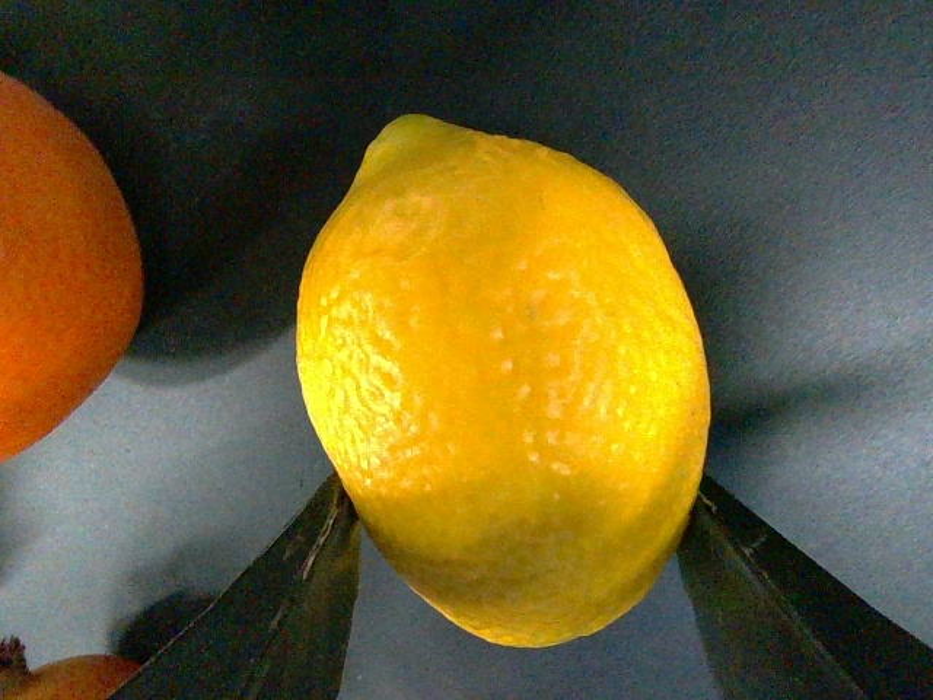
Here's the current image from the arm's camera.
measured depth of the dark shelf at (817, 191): 10.1 centimetres.
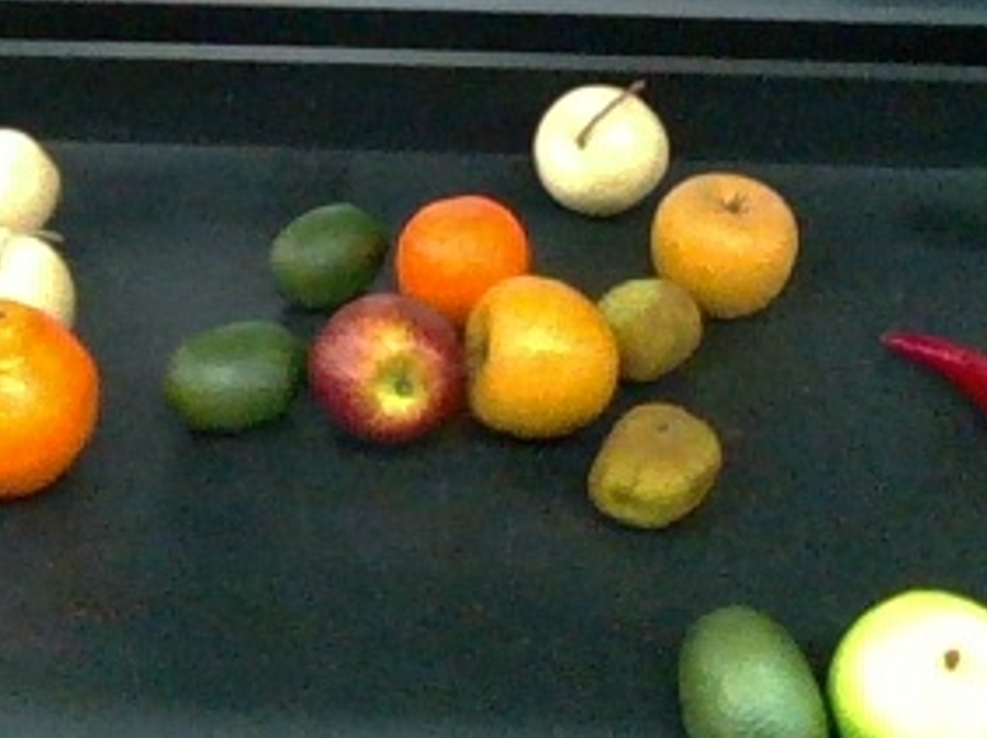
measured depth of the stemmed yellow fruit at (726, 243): 81.3 centimetres.
